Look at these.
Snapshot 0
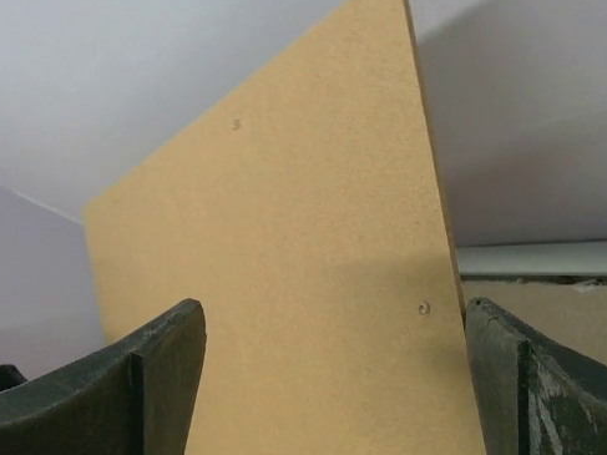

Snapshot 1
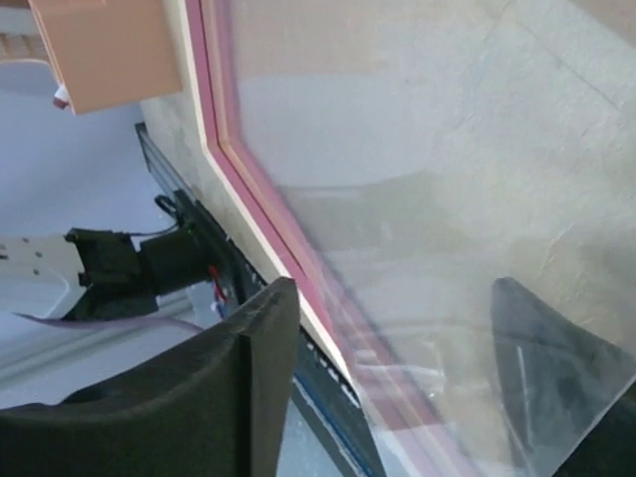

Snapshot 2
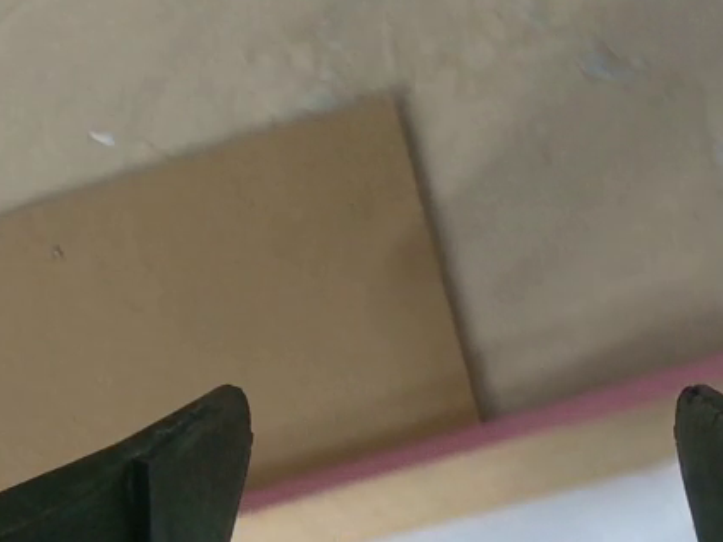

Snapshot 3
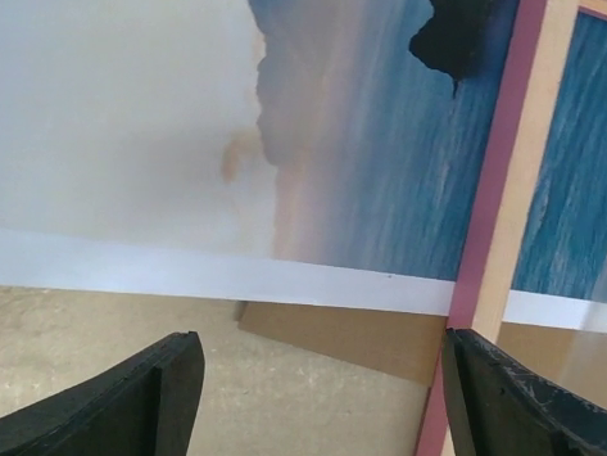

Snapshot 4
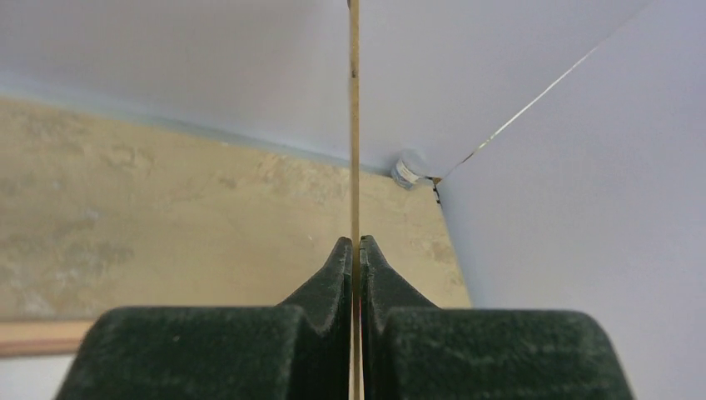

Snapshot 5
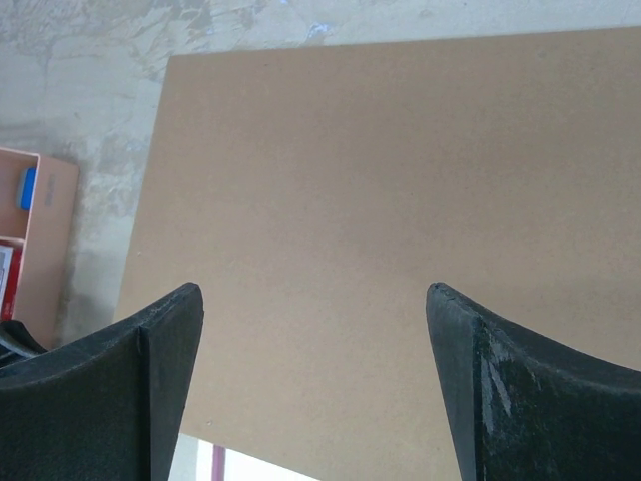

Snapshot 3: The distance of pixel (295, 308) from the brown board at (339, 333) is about 0.9 inches.
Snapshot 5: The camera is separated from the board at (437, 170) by 11.9 inches.
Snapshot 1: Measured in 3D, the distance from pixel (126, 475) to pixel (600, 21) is 4.8 inches.
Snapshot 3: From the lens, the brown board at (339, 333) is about 9.7 inches away.
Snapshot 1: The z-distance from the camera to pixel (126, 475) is 2.2 inches.
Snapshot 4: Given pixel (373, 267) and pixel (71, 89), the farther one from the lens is pixel (71, 89).
